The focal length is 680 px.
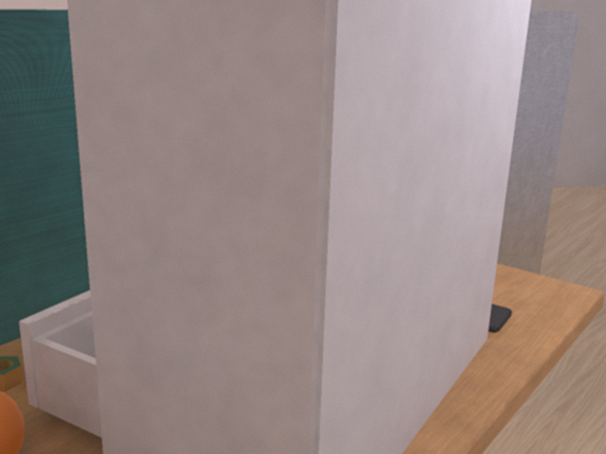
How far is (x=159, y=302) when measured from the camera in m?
0.501

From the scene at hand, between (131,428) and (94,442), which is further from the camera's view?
(94,442)

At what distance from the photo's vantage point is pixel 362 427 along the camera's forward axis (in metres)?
0.532

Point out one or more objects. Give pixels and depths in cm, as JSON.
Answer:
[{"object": "nut", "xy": [3, 373], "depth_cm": 71.6}]

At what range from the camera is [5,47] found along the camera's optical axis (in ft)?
3.098

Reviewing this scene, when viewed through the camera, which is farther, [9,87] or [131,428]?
[9,87]

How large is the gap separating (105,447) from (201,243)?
0.237 meters

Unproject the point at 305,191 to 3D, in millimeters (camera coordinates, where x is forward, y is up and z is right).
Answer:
(408, 21, 2)

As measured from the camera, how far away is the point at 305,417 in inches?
17.96

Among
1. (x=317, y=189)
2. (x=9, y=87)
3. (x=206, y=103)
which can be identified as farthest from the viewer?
(x=9, y=87)

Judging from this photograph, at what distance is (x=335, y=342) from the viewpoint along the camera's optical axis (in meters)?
0.457

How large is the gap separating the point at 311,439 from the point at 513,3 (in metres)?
0.467

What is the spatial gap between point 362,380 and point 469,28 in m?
0.304

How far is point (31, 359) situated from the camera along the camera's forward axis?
25.51 inches

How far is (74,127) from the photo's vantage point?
1057mm

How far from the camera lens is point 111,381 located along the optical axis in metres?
0.556

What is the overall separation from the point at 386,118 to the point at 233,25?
121 millimetres

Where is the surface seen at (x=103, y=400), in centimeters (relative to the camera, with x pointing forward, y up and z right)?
(56.8, -14.4, -16.5)
